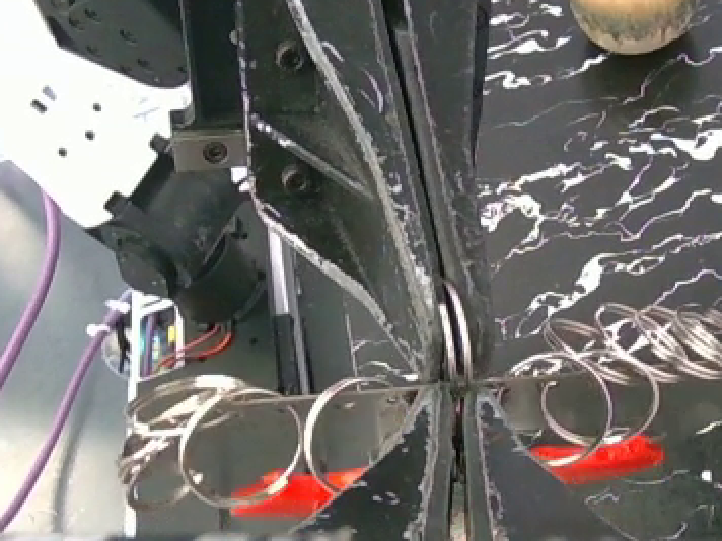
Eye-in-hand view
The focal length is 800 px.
In camera coordinates, point x=538, y=294 has a depth of 21 inches.
Seen from the camera, of point x=370, y=41 and point x=96, y=49 the further one is point x=96, y=49.
For point x=138, y=282 versus point x=605, y=515, closer to the camera is point x=605, y=515.
The estimated depth of point x=591, y=21 from the camera is 24 inches.
As far as I can tell, point x=37, y=432 is 24 inches from the camera.
In the real scene, point x=605, y=515 and point x=591, y=21 are separated by 23 inches, point to point.
The vector from point x=538, y=294 to point x=370, y=41 has a length of 16 inches.
In the real scene, point x=138, y=282 and point x=96, y=49 are separated by 10 inches, point to point.
